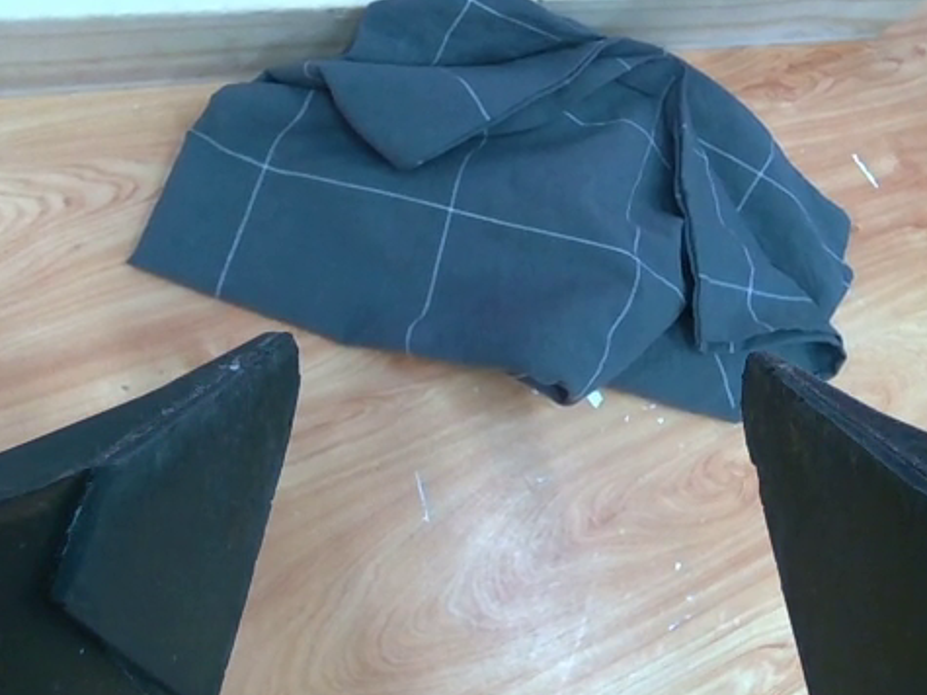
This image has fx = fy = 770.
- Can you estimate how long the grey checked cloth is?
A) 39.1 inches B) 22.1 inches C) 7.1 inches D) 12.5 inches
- D) 12.5 inches
